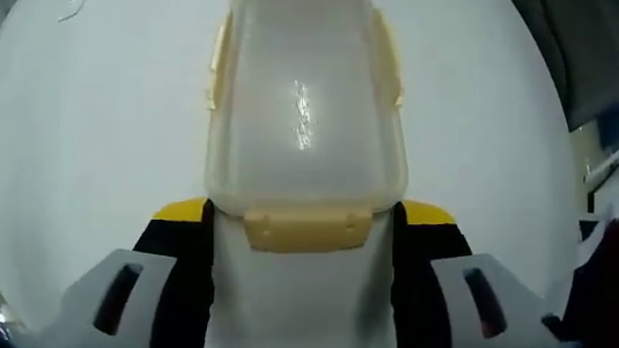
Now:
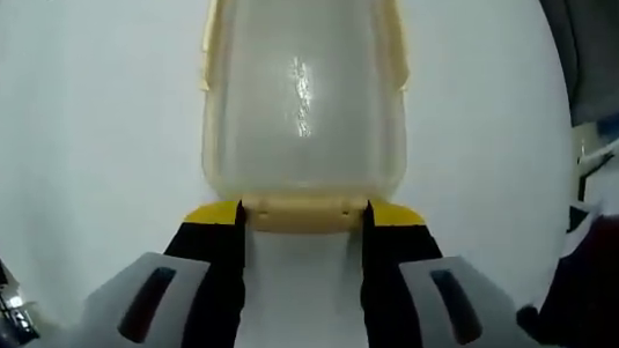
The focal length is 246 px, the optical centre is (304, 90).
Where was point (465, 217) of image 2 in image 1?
[473, 225]
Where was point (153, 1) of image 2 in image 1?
[162, 28]
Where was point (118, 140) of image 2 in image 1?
[120, 154]
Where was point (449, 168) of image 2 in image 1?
[450, 176]
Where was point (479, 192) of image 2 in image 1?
[484, 199]
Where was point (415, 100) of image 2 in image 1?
[411, 113]
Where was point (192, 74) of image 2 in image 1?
[198, 93]
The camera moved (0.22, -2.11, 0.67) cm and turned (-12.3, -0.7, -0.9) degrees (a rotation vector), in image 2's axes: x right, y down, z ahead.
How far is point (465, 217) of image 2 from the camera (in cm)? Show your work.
Same point in image 1: (473, 225)
Lens distortion: too large to triangulate
Depth: about 11.9 cm
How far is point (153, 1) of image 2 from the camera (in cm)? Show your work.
Same point in image 1: (162, 28)
Lens distortion: too large to triangulate
Depth: about 15.8 cm
